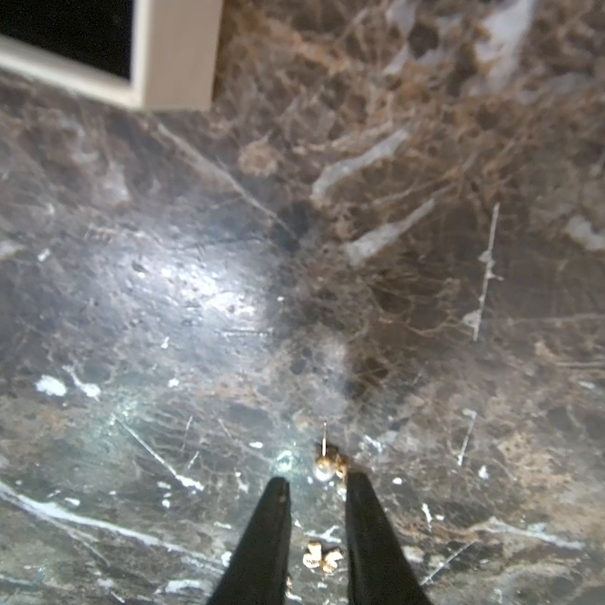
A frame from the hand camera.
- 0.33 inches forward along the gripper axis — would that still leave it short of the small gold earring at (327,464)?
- Yes.
